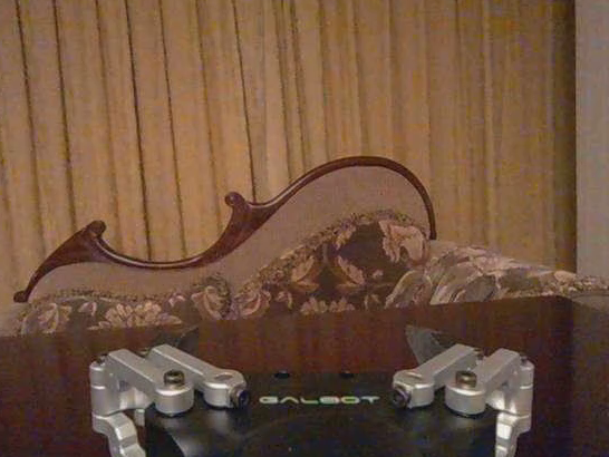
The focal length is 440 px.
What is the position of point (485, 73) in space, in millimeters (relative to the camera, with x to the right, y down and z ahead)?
(949, -817, 2334)

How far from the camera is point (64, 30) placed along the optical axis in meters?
2.089

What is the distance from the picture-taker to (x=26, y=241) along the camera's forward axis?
85.70 inches

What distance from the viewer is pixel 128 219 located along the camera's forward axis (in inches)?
87.18

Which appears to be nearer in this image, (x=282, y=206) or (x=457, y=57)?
(x=282, y=206)

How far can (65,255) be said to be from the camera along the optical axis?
168.7 cm

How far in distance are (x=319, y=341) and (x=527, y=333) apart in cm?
23.8

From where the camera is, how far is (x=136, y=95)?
2154 mm

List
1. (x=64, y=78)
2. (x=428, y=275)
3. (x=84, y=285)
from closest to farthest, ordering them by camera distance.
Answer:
1. (x=428, y=275)
2. (x=84, y=285)
3. (x=64, y=78)

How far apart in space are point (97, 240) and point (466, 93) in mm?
1952

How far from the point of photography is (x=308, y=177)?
1.773 meters

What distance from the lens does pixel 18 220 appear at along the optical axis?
216.0 centimetres

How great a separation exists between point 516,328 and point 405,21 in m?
2.133

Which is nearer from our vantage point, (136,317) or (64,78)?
(136,317)

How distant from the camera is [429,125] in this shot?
2.333 metres

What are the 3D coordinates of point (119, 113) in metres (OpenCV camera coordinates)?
(-0.929, -0.582, 2.151)

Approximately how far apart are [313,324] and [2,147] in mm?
2237

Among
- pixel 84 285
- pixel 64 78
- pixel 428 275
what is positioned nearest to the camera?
pixel 428 275

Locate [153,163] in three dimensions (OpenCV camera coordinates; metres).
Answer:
(-0.774, -0.335, 2.200)

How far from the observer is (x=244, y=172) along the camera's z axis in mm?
2221

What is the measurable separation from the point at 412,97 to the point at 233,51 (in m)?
0.949

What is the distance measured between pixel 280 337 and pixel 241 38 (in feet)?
6.550
